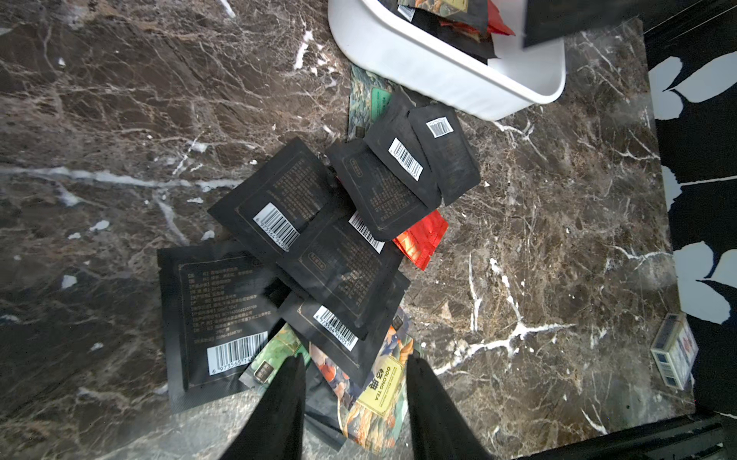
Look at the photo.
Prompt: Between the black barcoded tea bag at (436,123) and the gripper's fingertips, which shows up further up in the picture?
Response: the black barcoded tea bag at (436,123)

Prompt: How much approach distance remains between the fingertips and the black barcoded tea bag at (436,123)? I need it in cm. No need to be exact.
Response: 20

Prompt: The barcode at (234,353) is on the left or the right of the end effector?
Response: left

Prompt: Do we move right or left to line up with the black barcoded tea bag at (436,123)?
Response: right

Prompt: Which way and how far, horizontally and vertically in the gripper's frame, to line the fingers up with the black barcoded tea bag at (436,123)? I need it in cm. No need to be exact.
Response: right 7, up 6

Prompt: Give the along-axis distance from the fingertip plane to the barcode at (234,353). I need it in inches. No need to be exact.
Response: 2

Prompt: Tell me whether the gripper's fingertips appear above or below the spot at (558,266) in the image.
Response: below

